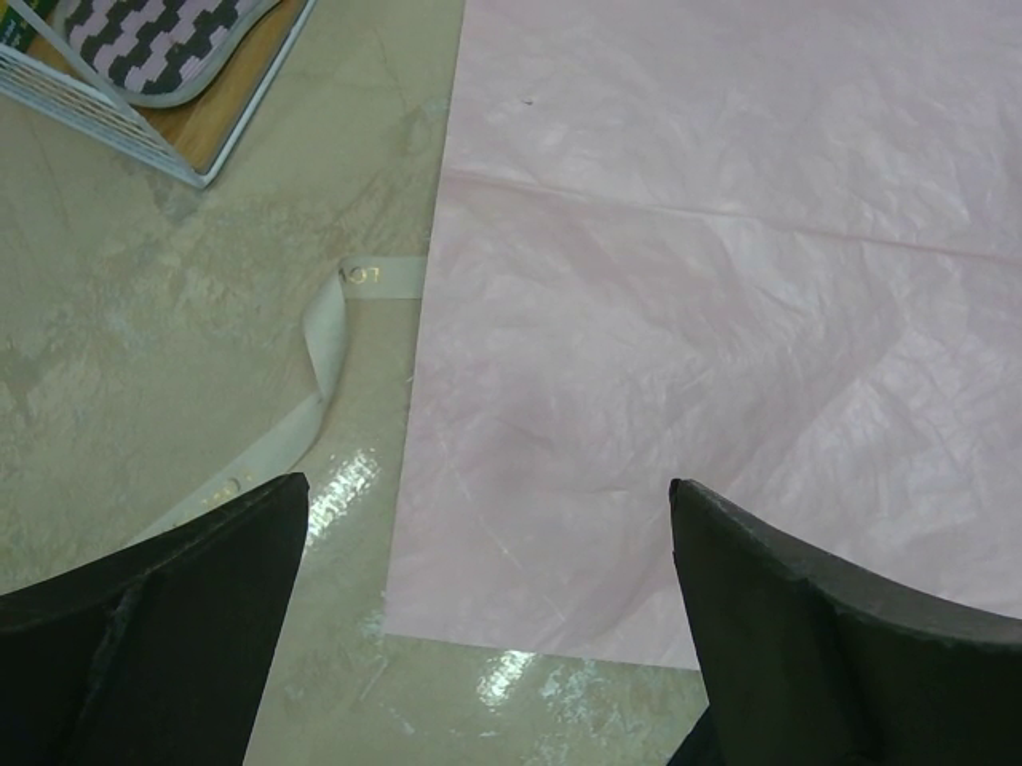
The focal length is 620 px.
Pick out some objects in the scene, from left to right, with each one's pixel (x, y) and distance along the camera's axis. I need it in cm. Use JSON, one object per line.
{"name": "white metal rack", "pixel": [90, 106], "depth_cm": 30.5}
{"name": "checkered slipper", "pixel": [155, 53], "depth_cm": 33.1}
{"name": "white ribbon", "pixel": [358, 278], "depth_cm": 36.1}
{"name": "pink plastic sheet", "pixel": [767, 254], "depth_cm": 37.9}

